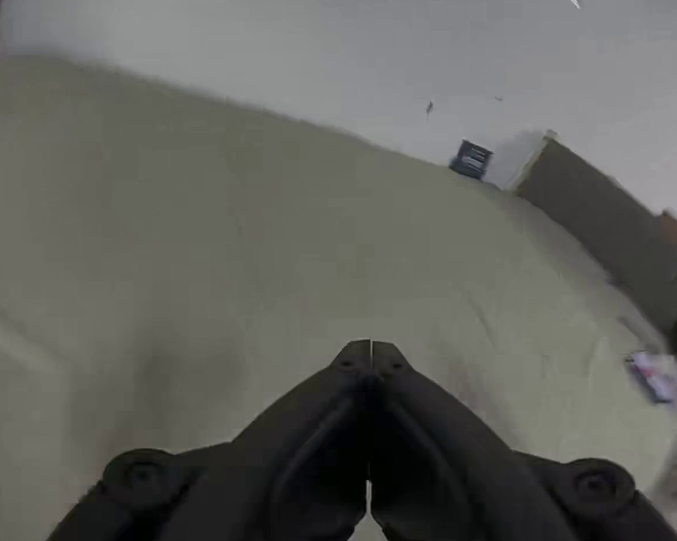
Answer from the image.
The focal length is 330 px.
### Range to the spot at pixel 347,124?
102.3 cm.

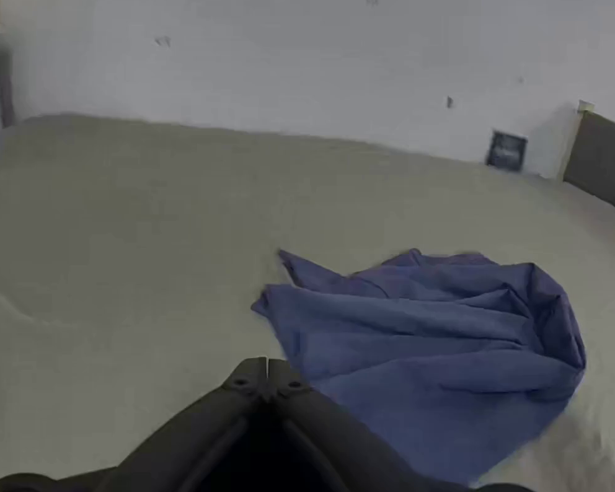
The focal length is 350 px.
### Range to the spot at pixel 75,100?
96.9 cm.

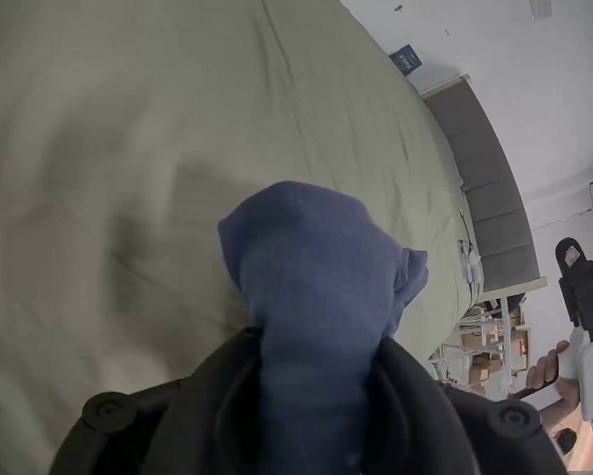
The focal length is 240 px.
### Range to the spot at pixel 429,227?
46.6 cm.

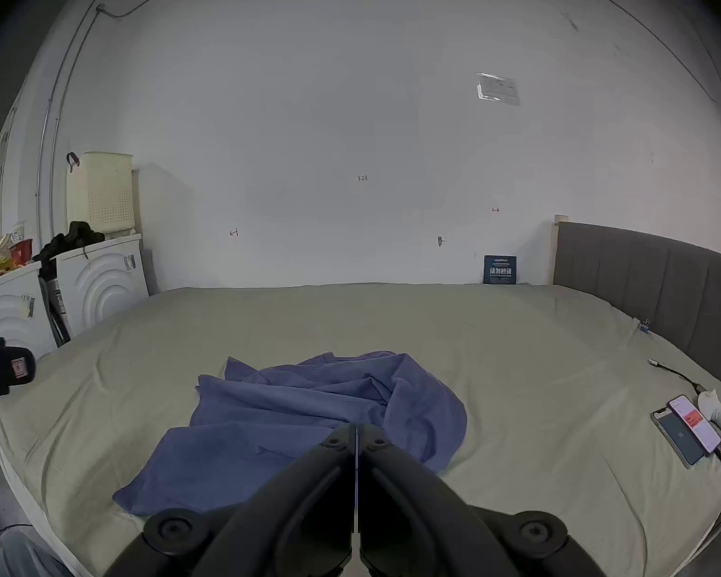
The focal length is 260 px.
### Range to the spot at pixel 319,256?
117.1 cm.

